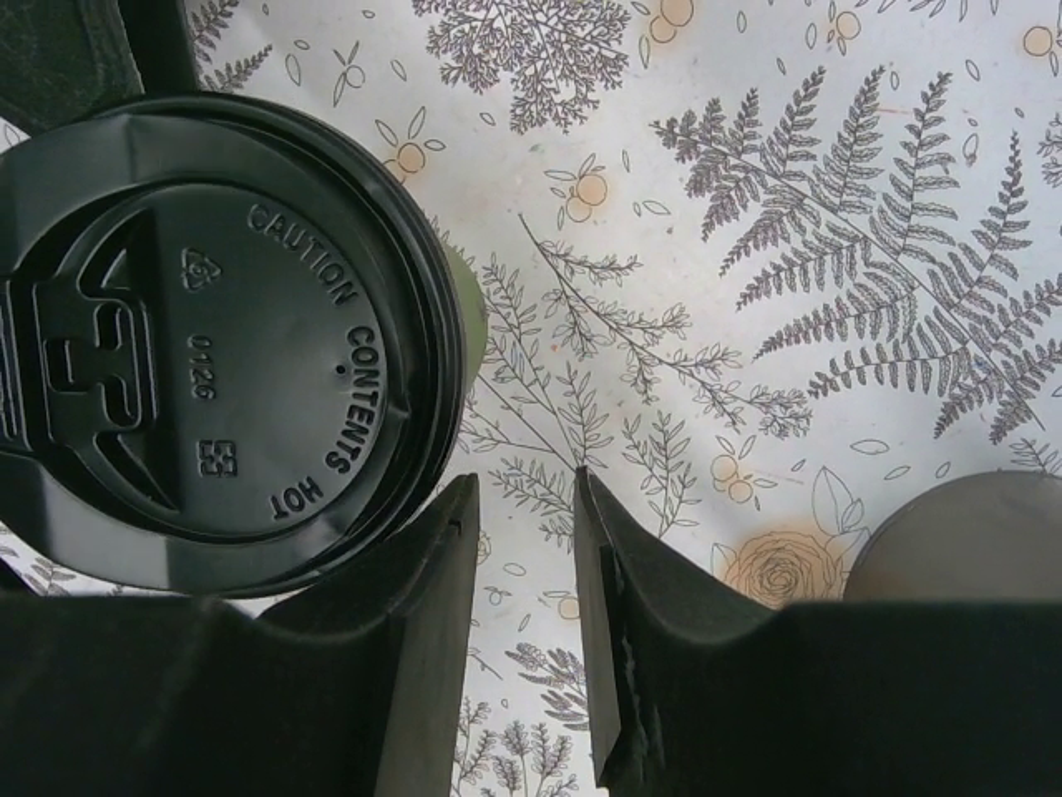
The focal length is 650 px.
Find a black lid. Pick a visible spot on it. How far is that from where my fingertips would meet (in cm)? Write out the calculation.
Where the fingertips would meet: at (525, 490), depth ≈ 14.9 cm
Black lid: at (234, 364), depth ≈ 10.5 cm
Ahead = object depth - fingertip depth = 10.5 - 14.9 = -4.4 cm
Right of the fingertips ≈ -4.7 cm
Down from the fingertips ≈ -2.6 cm
Total distance = sqrt(ahead^2 + right^2 + down^2) = sqrt((-4.4)^2 + (-4.7)^2 + (-2.6)^2) = 6.9 cm
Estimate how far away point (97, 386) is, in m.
0.10
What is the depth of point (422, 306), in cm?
10.8
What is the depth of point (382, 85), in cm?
21.3
